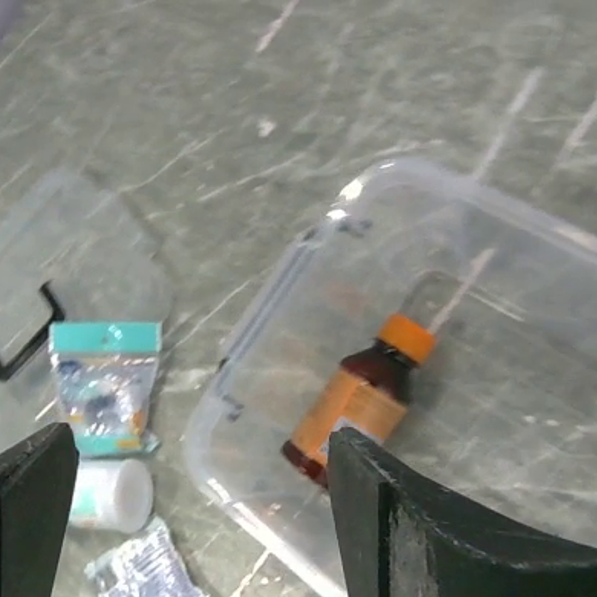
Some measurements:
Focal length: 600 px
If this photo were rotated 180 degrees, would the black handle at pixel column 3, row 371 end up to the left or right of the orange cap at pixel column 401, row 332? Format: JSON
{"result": "right"}

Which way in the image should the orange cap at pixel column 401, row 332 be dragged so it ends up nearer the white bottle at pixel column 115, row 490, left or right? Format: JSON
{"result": "left"}

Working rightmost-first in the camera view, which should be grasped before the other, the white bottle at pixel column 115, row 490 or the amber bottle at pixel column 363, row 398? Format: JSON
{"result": "the amber bottle"}

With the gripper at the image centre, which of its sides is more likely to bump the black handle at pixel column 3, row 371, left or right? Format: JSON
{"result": "left"}

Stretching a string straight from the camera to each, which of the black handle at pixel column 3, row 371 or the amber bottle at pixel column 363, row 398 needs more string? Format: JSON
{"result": "the black handle"}

